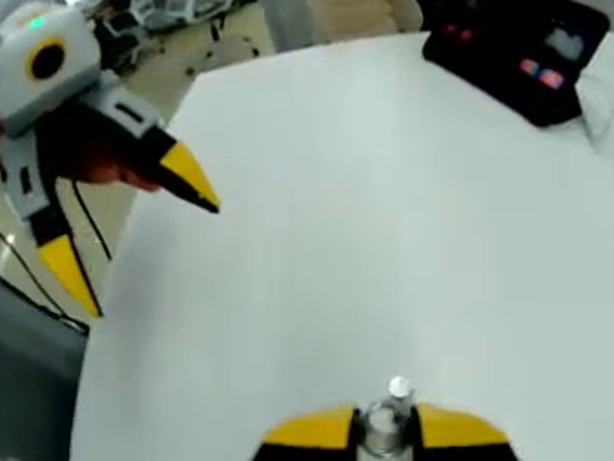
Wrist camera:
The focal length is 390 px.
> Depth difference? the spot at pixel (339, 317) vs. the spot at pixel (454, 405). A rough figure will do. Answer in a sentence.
Along the depth axis, the spot at pixel (339, 317) lies beyond the spot at pixel (454, 405) by 6 cm.
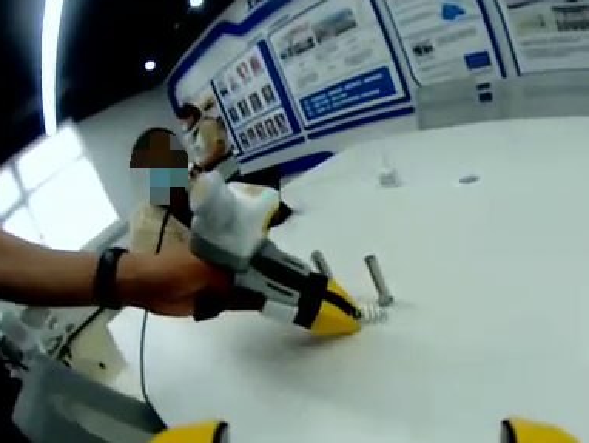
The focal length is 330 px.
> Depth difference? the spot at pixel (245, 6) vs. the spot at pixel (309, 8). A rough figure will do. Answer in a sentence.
Along the depth axis, the spot at pixel (245, 6) lies beyond the spot at pixel (309, 8) by 40 cm.
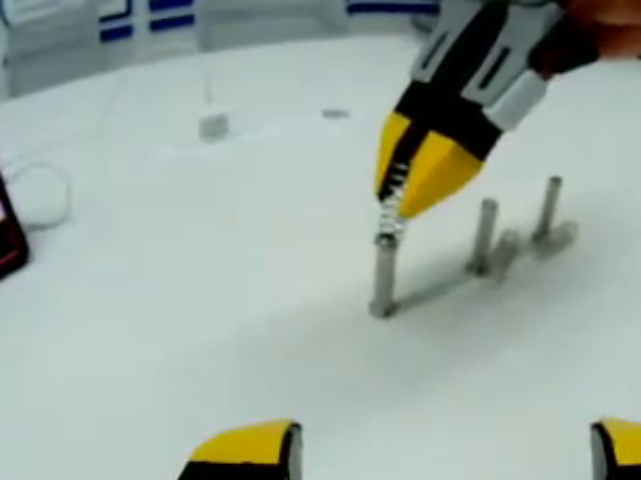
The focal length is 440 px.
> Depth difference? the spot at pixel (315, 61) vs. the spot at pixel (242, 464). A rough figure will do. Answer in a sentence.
Along the depth axis, the spot at pixel (315, 61) lies beyond the spot at pixel (242, 464) by 79 cm.
